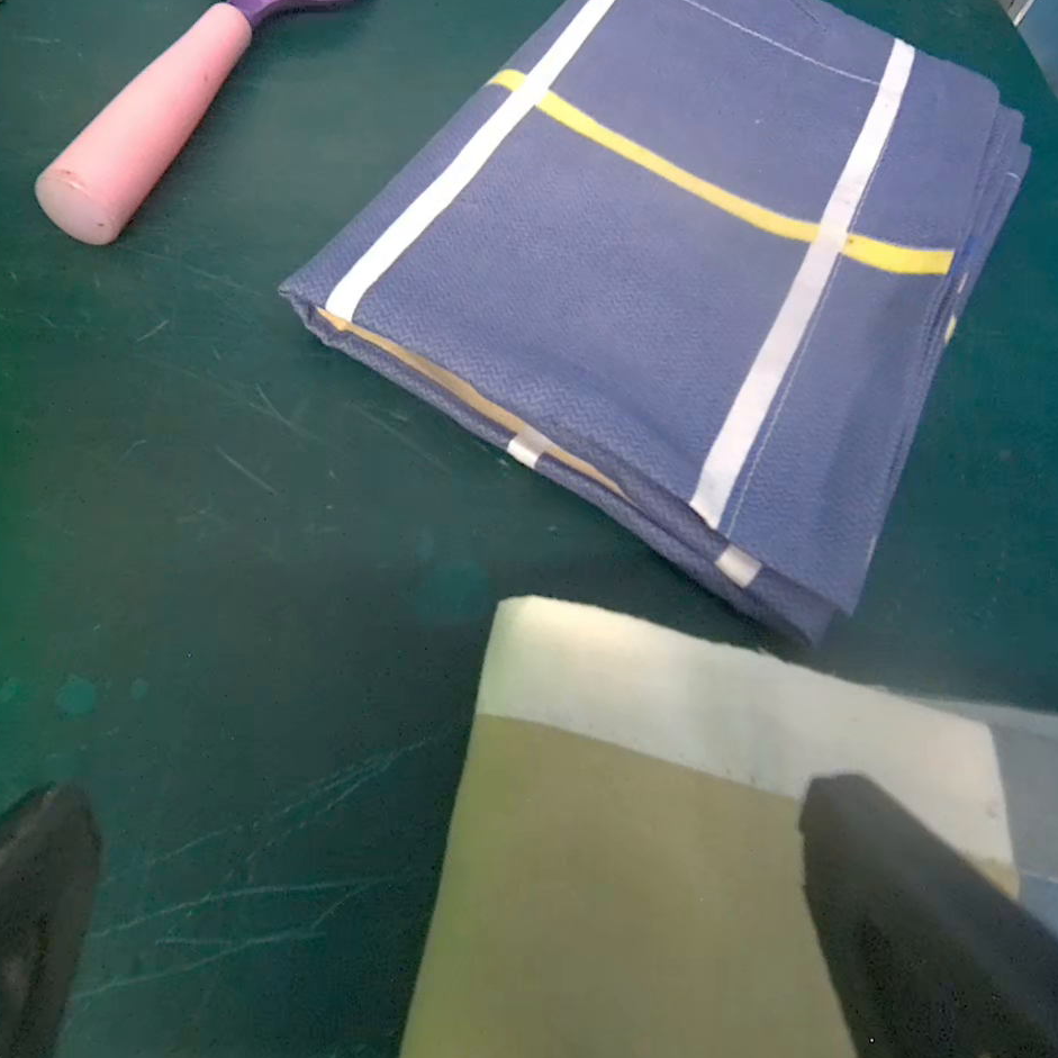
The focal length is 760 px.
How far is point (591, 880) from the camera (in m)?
0.150
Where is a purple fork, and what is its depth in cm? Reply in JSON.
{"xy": [100, 178], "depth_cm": 23.3}
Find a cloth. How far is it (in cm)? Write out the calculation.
Pixel: (662, 267)
Opposite edges: (475, 95), (927, 385)
Apparent size = sqrt((927 - 475)^2 + (385 - 95)^2) = 537 px
Actual size: about 17.1 cm
Distance = focal length * actual size / apparent size = 760 * 17.1 / 537 = 24.2 cm
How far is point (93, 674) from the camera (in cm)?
17.5
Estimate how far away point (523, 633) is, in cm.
17.5
